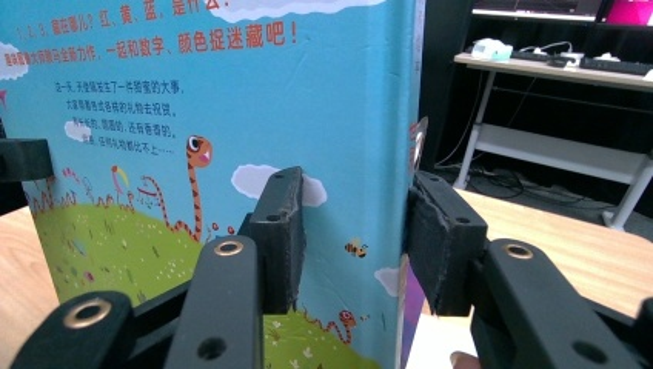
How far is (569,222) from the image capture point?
20.01 inches

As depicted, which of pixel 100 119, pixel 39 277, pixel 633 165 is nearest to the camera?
pixel 100 119

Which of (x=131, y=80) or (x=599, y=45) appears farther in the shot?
(x=599, y=45)

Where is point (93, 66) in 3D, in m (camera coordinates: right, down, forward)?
(-0.105, -0.053, 0.150)

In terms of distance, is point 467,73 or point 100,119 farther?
point 467,73

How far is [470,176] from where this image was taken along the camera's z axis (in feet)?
6.750

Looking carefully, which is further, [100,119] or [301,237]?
[100,119]

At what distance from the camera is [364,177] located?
0.086m

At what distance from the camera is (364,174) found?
0.281ft

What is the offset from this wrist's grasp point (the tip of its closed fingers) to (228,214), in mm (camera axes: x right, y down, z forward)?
(-44, 4, 8)

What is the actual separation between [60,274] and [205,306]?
257mm

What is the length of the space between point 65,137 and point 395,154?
0.621 ft

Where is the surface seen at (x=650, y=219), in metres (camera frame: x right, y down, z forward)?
(1.680, 0.181, 1.721)

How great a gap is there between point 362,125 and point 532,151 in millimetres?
1929

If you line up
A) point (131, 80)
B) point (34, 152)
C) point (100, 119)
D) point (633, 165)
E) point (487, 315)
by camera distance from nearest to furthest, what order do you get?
point (487, 315)
point (131, 80)
point (100, 119)
point (34, 152)
point (633, 165)

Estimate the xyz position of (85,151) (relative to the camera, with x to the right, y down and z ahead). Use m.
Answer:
(-0.127, -0.017, 0.176)

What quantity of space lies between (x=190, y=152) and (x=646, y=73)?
160.1 cm

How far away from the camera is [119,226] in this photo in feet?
0.587

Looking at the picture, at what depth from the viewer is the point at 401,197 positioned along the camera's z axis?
3.38 inches

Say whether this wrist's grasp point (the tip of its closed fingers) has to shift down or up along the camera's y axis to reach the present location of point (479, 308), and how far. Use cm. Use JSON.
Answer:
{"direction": "down", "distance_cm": 2.1}

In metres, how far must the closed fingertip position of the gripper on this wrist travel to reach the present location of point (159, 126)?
0.082

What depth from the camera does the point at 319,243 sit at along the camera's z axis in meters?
0.098

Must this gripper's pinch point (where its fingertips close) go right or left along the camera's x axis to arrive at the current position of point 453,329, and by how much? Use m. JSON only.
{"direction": "right", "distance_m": 0.111}

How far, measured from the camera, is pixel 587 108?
1.619 m

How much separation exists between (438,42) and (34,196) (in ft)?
5.711

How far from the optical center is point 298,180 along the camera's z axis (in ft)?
0.291

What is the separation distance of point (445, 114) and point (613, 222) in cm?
93.6
